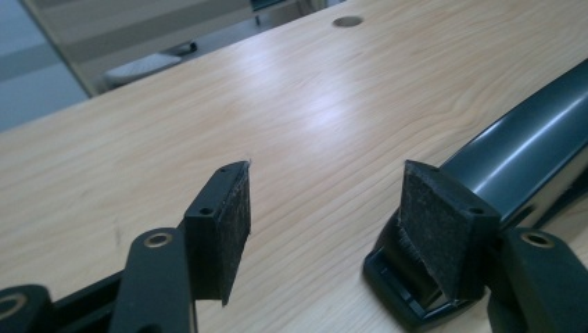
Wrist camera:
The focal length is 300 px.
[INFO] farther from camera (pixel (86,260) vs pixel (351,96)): pixel (351,96)
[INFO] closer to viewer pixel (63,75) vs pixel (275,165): pixel (275,165)
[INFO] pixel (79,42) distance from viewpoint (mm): 1106
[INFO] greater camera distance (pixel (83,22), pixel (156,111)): pixel (83,22)
